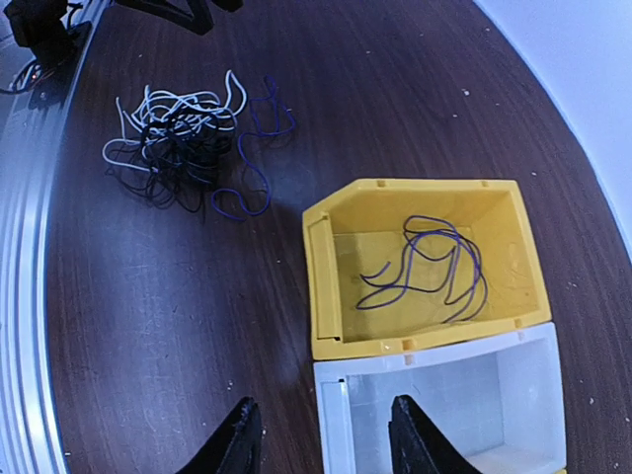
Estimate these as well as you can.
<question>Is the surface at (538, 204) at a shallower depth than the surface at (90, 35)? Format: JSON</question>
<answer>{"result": true}</answer>
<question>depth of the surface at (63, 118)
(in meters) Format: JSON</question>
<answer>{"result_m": 0.33}</answer>
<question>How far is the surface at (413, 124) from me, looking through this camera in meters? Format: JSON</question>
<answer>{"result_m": 0.36}</answer>
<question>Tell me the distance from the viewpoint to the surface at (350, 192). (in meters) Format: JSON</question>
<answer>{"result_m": 0.24}</answer>
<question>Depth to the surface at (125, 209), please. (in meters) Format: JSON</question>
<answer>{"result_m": 0.30}</answer>
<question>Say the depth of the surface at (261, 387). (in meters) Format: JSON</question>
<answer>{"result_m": 0.25}</answer>
